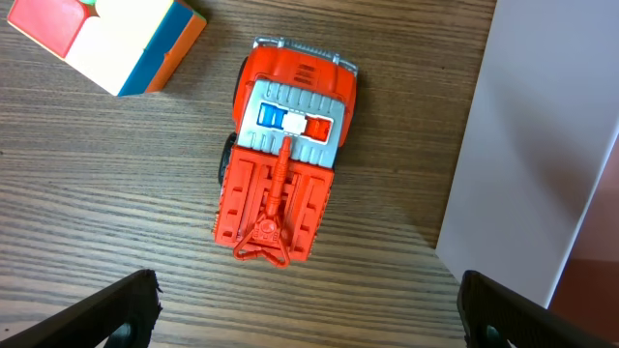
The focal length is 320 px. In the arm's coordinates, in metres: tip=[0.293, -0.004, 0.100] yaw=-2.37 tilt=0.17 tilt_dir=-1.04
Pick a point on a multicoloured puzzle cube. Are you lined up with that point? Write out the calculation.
Multicoloured puzzle cube: pixel (123, 39)
Going straight down, the gripper lands at: (304, 224)
Gap right in the image ≈ -0.075 m
Gap up in the image ≈ 0.077 m
Image right, in the arm's axes = (cos(yaw), sin(yaw)) = (cos(-2.37), sin(-2.37)) = (-0.717, -0.697)
Image up, in the arm's axes = (-sin(yaw), cos(yaw)) = (0.697, -0.717)
Move = gap right × image right + gap up × image up = -0.075 × (-0.717, -0.697) + 0.077 × (0.697, -0.717) = (0.107, -0.003) m
New position = tip + move = (0.293, -0.004) + (0.107, -0.003) = (0.400, -0.007) m
Distance to move = √(0.107² + (-0.003)²) = 0.107 m
Lined up (within 0.02 m)? 0.107 ≥ 0.02, so no
